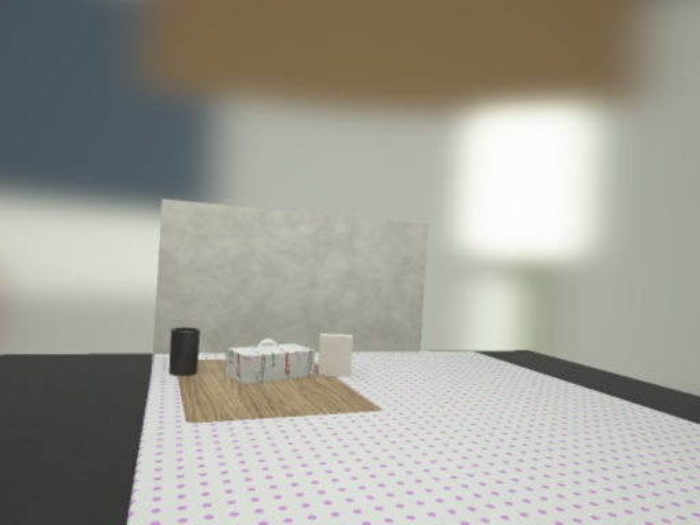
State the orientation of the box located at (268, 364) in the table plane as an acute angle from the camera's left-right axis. 41°
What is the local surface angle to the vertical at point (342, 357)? 0°
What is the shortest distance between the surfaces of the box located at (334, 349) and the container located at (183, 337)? 8.5 inches
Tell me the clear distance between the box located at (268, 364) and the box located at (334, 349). 0.4 inches
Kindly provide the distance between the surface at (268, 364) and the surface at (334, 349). 5.1 inches
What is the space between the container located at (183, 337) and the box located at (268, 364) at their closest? 1.9 inches
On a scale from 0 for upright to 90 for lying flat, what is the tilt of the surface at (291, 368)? 0°
